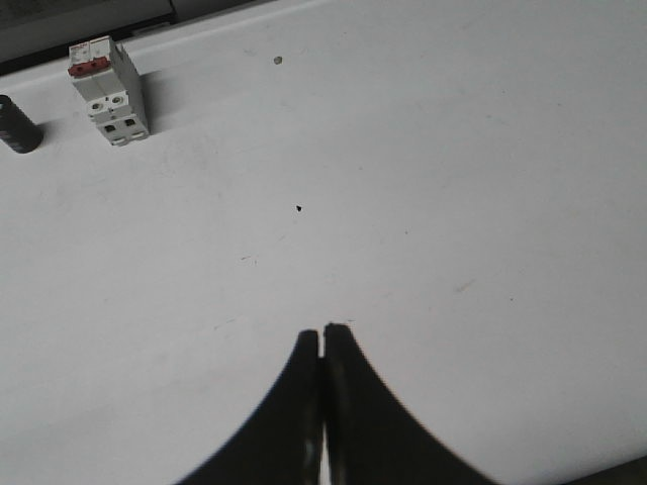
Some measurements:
**Question:** what depth is the spot at 82,464 at
**Answer:** approx. 32.5cm

**Question:** what depth is the spot at 74,112 at
**Answer:** approx. 47.5cm

**Question:** what depth is the spot at 485,94 at
**Answer:** approx. 43.0cm

**Question:** what depth is the spot at 107,207 at
**Answer:** approx. 42.0cm

**Question:** what depth is the spot at 312,142 at
**Answer:** approx. 42.7cm

**Question:** what depth is the spot at 270,205 at
**Answer:** approx. 40.2cm

**Question:** distance camera the spot at 381,76
**Answer:** approx. 45.4cm

